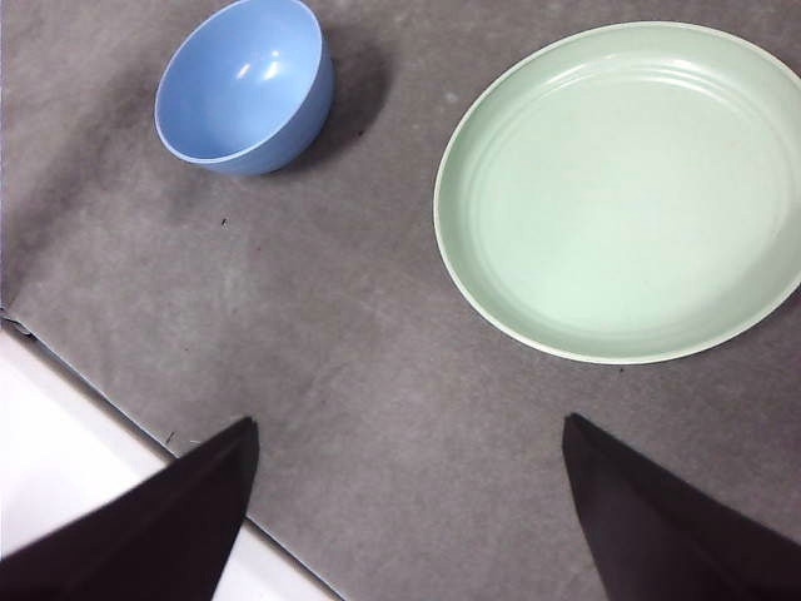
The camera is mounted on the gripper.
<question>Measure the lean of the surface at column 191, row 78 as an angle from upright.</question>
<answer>about 27°</answer>
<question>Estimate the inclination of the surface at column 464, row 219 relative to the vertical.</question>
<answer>about 52°</answer>
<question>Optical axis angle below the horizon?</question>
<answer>about 62°</answer>
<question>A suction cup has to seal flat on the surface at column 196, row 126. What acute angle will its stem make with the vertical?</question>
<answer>about 57°</answer>
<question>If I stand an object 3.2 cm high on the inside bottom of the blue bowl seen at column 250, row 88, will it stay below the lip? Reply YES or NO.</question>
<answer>YES</answer>
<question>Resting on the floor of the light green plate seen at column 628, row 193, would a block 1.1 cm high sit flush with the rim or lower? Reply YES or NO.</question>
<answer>YES</answer>
